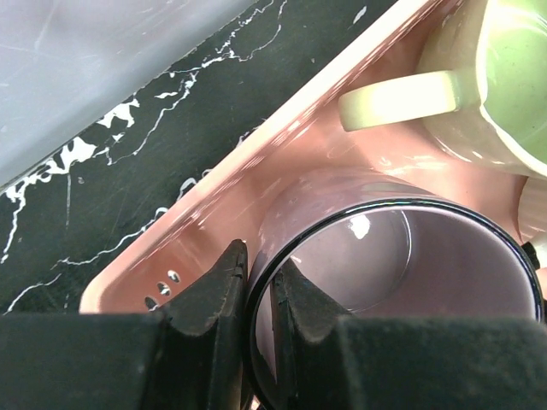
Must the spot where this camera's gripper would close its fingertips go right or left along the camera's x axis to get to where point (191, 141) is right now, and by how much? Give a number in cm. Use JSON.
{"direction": "left", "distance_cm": 4.0}

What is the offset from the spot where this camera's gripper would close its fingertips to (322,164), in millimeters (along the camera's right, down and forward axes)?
(33, -41, 53)

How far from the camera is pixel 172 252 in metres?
0.206

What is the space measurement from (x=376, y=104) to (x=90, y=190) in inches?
6.60

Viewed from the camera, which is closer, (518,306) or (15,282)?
(518,306)

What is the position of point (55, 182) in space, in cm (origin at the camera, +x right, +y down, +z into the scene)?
(-12.8, -1.3, 21.2)

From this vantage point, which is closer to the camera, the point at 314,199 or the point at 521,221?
the point at 314,199

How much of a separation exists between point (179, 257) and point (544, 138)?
7.82 inches

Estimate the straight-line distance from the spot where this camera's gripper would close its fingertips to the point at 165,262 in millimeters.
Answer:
68

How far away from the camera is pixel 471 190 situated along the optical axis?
0.203m

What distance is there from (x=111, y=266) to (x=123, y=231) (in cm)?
9.1

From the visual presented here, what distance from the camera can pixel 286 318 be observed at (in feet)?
0.251

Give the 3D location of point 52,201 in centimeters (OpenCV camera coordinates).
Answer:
(-13.1, -0.2, 21.4)

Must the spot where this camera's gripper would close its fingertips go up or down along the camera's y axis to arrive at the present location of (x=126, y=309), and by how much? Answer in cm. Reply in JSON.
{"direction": "down", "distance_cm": 2.3}

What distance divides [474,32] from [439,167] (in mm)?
96

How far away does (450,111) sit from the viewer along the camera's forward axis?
0.127 m

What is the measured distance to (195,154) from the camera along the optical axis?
0.207 metres

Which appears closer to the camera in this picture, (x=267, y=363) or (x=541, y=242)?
(x=267, y=363)

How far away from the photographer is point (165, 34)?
18.9 cm

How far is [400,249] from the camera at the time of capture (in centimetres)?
17.8

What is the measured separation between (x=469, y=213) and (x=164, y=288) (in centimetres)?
13.8

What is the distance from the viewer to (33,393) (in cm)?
2.9

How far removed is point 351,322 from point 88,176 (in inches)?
8.37

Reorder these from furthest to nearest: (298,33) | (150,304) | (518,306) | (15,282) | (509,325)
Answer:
(15,282), (298,33), (150,304), (518,306), (509,325)

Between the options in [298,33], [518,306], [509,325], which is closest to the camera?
[509,325]

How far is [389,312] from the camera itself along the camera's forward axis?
17.4 cm

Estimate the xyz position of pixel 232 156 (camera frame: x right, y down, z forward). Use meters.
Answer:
(-0.014, -0.016, 0.123)
